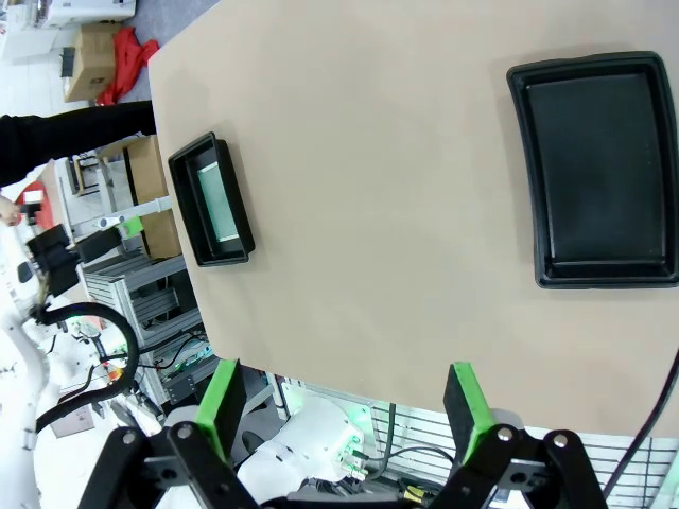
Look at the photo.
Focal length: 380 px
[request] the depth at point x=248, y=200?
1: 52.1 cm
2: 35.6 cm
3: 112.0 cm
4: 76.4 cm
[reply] 1: 52.1 cm
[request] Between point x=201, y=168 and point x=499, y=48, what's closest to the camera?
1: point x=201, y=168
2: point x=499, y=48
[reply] 2: point x=499, y=48
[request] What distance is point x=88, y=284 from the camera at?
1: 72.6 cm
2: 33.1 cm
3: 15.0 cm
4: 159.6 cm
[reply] 4: 159.6 cm
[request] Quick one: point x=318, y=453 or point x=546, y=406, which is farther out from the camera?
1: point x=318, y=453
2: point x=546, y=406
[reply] 1: point x=318, y=453
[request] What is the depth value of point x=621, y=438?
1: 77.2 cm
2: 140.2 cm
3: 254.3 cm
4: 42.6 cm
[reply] 4: 42.6 cm
